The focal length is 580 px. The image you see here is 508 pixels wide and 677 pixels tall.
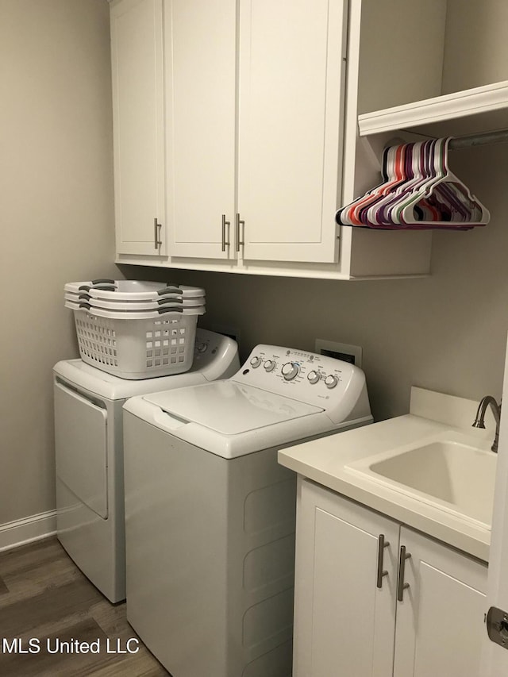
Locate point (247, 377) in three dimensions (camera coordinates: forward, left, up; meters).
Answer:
(2.27, 0.03, -0.15)

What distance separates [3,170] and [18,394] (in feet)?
3.24

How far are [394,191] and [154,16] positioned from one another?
1.40 meters

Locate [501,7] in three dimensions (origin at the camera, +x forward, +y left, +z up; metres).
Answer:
(1.61, -0.69, 0.92)

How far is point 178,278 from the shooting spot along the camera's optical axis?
3.09 m

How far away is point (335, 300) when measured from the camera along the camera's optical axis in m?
2.22

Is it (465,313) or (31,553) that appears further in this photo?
(31,553)

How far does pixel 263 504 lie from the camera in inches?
66.6

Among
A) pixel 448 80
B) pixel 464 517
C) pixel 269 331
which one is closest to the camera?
pixel 464 517

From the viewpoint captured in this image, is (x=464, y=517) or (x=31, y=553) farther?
(x=31, y=553)

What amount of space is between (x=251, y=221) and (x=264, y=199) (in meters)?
0.10

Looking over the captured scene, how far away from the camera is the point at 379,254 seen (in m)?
1.72

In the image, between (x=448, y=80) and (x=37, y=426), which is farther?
(x=37, y=426)

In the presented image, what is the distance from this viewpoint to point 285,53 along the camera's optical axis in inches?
68.0

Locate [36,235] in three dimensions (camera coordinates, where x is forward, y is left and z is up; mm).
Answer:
(2582, 974, 463)

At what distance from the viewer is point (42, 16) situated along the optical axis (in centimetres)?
248

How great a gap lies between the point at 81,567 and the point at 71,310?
116 cm

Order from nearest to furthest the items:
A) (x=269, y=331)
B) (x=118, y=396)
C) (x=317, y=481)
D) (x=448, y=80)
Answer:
(x=317, y=481) < (x=448, y=80) < (x=118, y=396) < (x=269, y=331)

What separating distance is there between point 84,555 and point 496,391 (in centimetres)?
179

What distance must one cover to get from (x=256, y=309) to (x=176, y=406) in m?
0.83

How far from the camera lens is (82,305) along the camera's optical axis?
239 centimetres

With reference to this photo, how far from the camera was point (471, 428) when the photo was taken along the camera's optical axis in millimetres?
1778

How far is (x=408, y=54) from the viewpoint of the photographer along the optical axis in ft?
5.43
